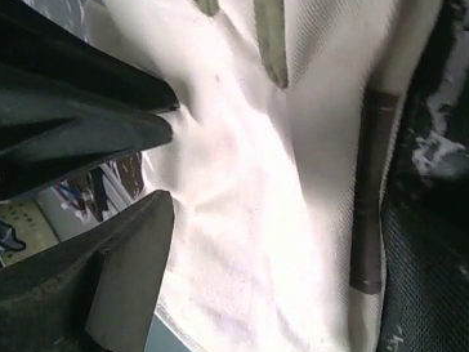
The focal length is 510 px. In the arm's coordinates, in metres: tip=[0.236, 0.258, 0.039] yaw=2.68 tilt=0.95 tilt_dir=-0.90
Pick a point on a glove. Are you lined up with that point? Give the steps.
Glove: at (299, 142)
Where the gripper would land if lowered vertically: (344, 170)
Gap right in the picture ≈ 0.004 m
Gap up in the picture ≈ 0.020 m
Picture right, in the arm's axes = (cos(yaw), sin(yaw)) = (cos(2.68), sin(2.68)) = (-0.895, 0.445)
Picture up, in the arm's axes = (-sin(yaw), cos(yaw)) = (-0.445, -0.895)
Move = gap right × picture right + gap up × picture up = 0.004 × (-0.895, 0.445) + 0.020 × (-0.445, -0.895) = (-0.012, -0.016) m
Goal = tip + move = (0.236, 0.258) + (-0.012, -0.016) = (0.224, 0.242) m
Length of the move = √((-0.012)² + (-0.016)²) = 0.02000 m
Lined up (within 0.02 m)? 0.02000 ≥ 0.02, so no
